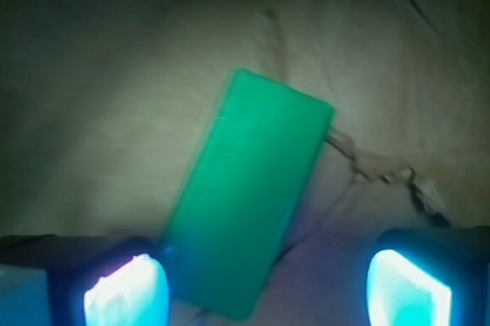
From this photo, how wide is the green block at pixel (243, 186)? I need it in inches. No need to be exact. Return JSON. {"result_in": 1}
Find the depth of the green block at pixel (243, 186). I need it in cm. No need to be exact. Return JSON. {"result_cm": 7}
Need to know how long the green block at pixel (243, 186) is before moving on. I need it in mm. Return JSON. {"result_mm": 63}
